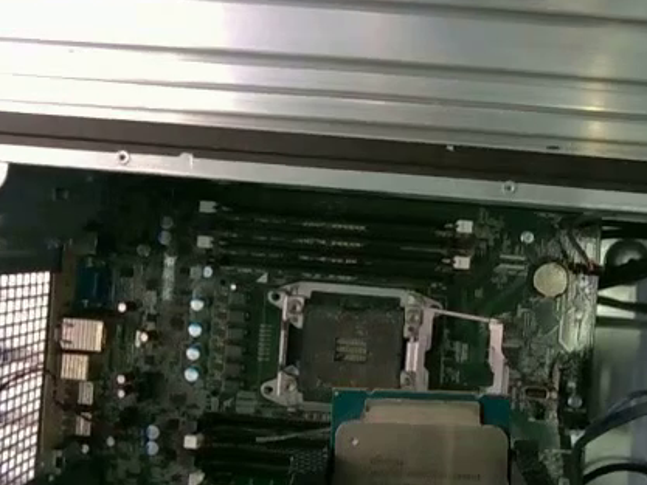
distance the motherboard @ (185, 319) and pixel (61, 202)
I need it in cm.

10.8 cm

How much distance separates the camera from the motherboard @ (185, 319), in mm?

375 mm

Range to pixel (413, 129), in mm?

386 mm

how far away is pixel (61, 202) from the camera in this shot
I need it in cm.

30.0 cm

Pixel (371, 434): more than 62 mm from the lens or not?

Yes

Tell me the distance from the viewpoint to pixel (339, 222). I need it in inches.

14.4 in

